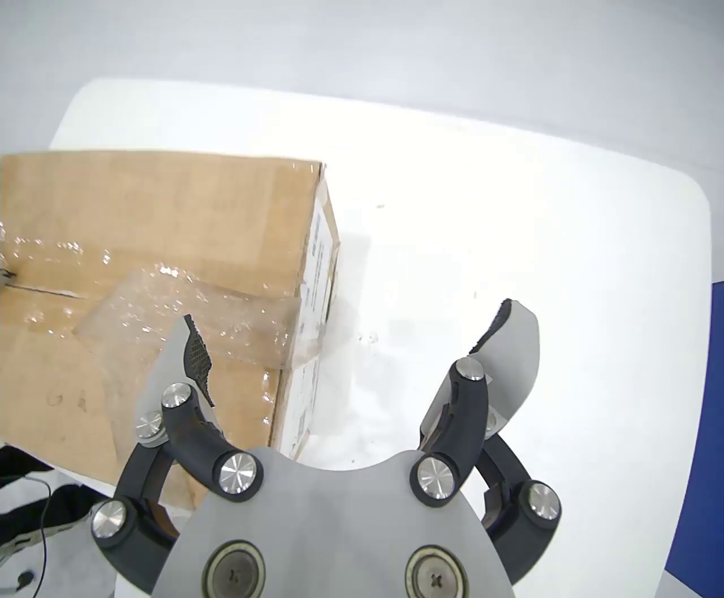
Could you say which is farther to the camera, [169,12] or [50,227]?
[169,12]

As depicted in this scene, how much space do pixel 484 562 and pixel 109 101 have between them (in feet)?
2.216

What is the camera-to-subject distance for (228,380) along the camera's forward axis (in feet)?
0.570

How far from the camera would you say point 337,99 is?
15.14 inches

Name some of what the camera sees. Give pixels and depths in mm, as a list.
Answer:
- crumpled tape (245, 323): 179 mm

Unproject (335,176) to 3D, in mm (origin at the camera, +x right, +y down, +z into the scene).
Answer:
(-12, -154, 363)

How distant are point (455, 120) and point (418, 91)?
7.5 cm

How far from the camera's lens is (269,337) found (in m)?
0.177

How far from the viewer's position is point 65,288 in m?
0.202

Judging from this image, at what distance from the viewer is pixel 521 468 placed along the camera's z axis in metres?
0.076

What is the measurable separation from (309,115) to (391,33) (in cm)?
21.0

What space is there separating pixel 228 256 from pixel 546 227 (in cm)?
36.9

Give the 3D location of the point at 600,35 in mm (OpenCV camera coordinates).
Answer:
(449, -441, 388)

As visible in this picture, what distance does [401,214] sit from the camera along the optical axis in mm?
346

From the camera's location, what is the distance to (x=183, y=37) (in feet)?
1.445

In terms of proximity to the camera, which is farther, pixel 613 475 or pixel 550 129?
pixel 550 129

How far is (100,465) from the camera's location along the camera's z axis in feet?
0.563

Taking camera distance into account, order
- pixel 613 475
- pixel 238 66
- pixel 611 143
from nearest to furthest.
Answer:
pixel 613 475 → pixel 611 143 → pixel 238 66
